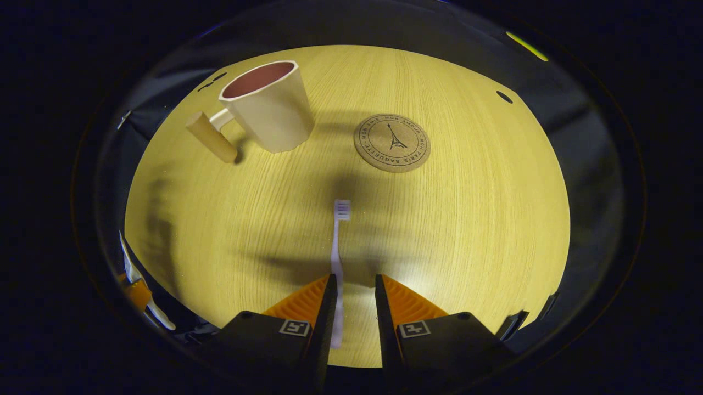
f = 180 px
3D dist the desktop at (467, 219) to the toothbrush at (336, 258) = 14.4 centimeters
pixel (347, 179) observed depth = 17.8 centimeters
pixel (222, 113)–pixel (264, 322) distance = 17.8 centimeters
nearer the camera, pixel (258, 127) or pixel (222, 113) = Pixel (222, 113)
